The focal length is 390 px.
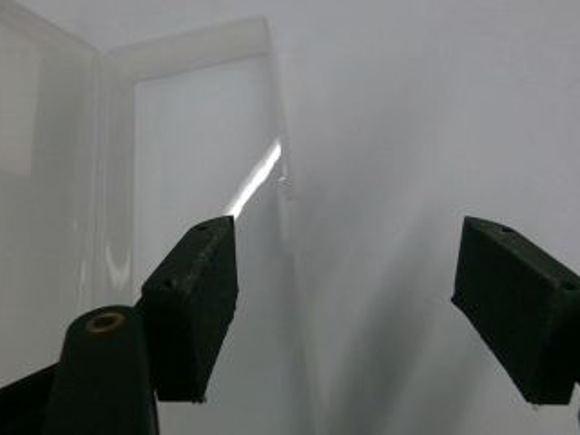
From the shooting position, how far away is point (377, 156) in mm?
155

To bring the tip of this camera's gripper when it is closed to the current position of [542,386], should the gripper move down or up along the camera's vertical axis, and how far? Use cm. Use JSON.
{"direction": "down", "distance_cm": 2.3}

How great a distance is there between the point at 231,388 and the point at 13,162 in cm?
14.8

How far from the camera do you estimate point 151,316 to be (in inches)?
2.79

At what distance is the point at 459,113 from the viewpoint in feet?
0.505

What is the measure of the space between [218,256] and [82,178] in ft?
0.403

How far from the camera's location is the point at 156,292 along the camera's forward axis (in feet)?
0.229

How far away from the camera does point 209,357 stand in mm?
80

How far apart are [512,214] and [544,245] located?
0.015m

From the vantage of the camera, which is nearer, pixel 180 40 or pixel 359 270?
pixel 359 270

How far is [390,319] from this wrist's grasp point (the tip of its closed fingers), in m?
0.041

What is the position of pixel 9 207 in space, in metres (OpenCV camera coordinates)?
(-0.126, -0.004, 0.184)

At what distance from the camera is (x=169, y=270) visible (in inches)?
3.00

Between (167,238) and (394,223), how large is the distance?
0.297ft

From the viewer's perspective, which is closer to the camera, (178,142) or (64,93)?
(178,142)

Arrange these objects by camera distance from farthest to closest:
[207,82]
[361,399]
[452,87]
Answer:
[207,82] → [452,87] → [361,399]

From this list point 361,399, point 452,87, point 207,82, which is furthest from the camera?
point 207,82

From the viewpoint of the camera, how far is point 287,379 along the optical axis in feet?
0.451

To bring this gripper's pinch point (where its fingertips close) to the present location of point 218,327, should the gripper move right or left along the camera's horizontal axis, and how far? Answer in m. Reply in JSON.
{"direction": "left", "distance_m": 0.032}

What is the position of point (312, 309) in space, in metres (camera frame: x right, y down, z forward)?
(0.008, 0.033, 0.143)

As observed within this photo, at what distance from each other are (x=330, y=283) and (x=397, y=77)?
0.092m

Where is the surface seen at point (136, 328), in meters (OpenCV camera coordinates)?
(-0.025, 0.018, 0.066)

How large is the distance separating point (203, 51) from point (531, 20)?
0.146 meters

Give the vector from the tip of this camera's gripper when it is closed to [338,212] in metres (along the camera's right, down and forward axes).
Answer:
(0.002, -0.009, 0.039)

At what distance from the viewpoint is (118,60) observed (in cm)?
19.7

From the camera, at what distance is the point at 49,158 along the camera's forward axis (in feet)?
0.615

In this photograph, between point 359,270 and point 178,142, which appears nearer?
point 359,270
